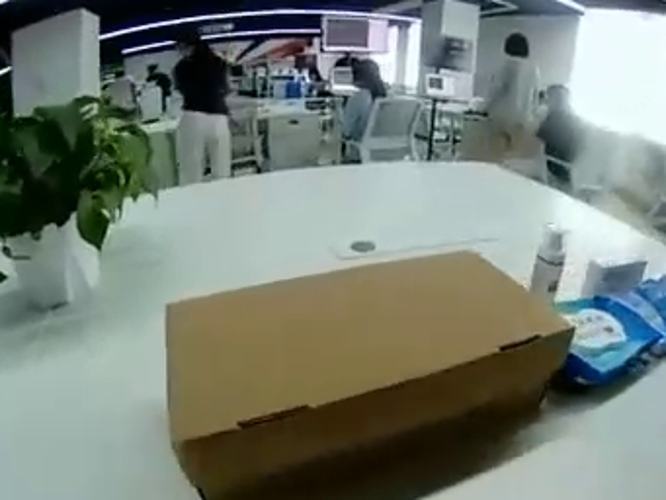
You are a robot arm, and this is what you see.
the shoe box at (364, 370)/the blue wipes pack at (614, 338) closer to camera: the shoe box
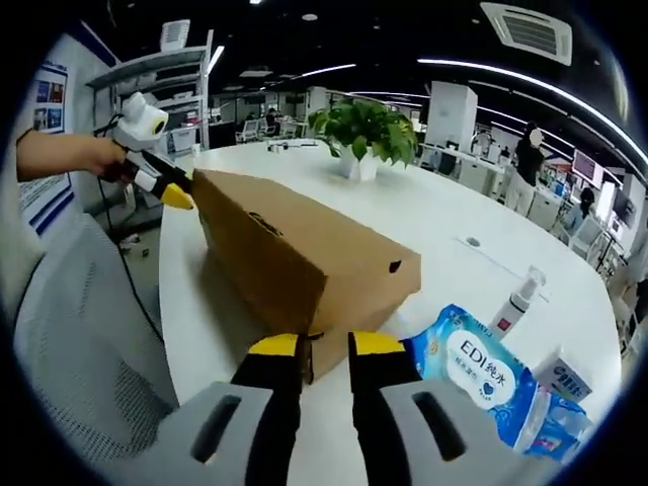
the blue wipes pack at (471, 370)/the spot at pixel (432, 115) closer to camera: the blue wipes pack at (471, 370)
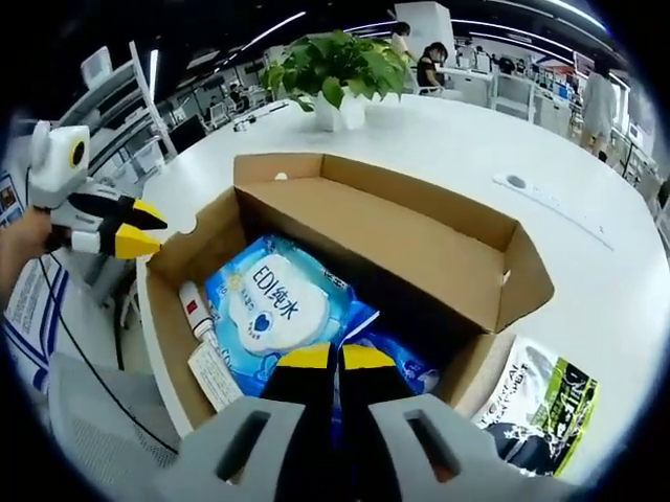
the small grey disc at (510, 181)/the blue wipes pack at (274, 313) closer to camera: the blue wipes pack
